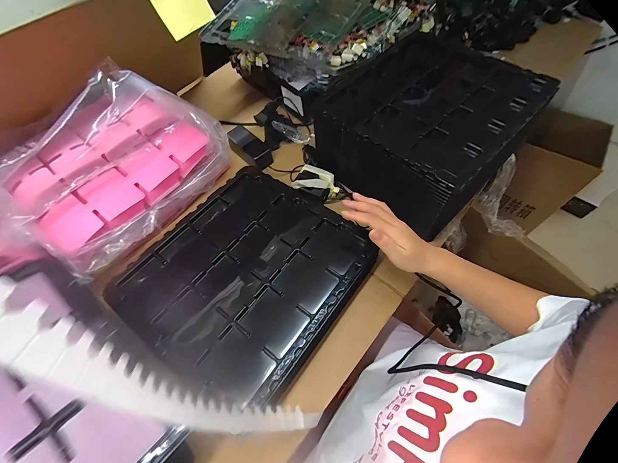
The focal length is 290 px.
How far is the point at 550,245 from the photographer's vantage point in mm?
1493

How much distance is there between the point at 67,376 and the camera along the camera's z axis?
0.545ft

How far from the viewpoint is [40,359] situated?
15.3 cm

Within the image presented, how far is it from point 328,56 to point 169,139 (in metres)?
0.396

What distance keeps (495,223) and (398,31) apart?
592mm

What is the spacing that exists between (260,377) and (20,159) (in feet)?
1.885

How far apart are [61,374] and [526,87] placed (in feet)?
2.618

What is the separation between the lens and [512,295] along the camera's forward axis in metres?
0.414

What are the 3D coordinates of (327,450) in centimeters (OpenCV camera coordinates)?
(2.7, 32.2, 41.8)

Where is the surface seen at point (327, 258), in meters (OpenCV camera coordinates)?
(0.032, 0.048, 0.506)

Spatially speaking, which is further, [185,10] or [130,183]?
[130,183]

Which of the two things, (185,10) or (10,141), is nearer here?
(185,10)

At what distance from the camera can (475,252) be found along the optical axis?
99.2 centimetres

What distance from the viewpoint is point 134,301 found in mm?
476

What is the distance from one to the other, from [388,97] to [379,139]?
14.2 centimetres

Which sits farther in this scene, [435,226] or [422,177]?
[435,226]

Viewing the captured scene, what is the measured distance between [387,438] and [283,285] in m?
0.257

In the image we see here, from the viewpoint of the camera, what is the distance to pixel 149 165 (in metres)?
0.545

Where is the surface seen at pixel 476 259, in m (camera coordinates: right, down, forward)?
(0.604, 0.102, 1.031)

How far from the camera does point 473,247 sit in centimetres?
97.6

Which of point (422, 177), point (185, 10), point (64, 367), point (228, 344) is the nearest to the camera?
point (64, 367)

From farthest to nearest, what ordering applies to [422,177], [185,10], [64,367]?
[422,177] → [185,10] → [64,367]

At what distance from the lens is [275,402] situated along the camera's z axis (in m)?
0.391
